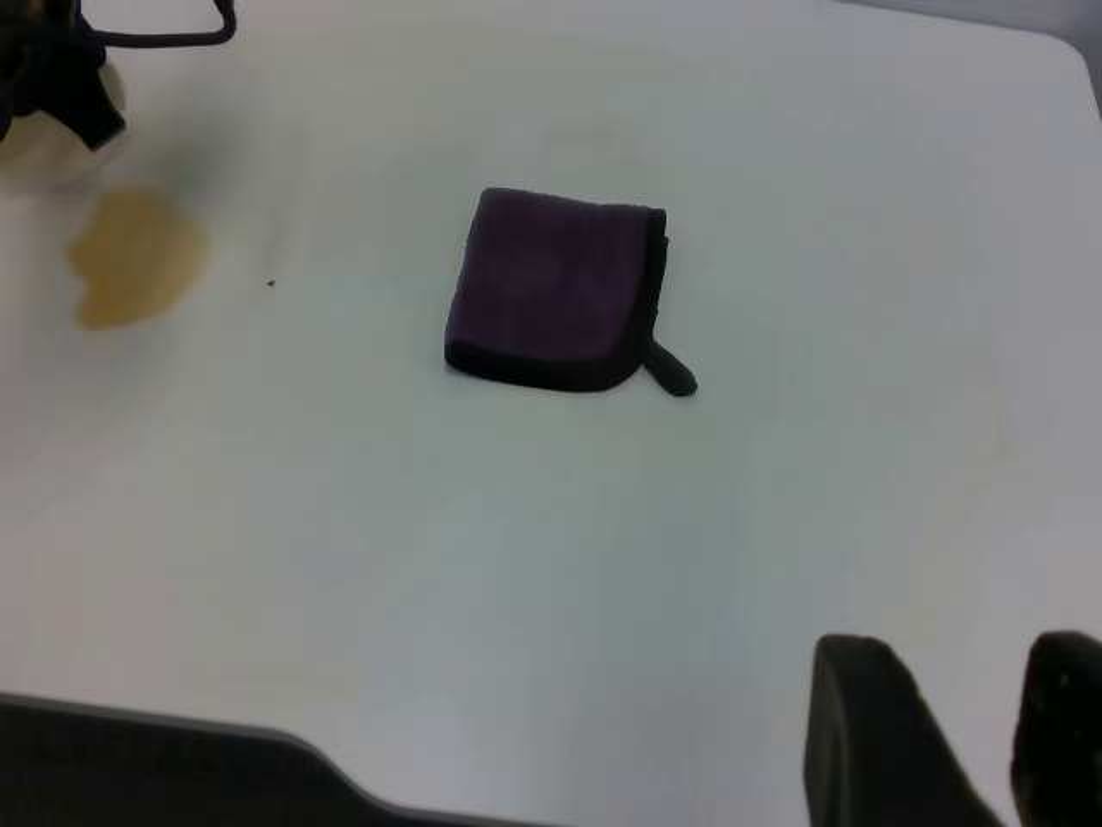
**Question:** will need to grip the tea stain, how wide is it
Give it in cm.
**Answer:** 7.4 cm

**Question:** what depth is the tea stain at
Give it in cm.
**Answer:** 58.6 cm

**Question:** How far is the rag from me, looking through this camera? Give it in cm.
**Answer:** 57.8 cm

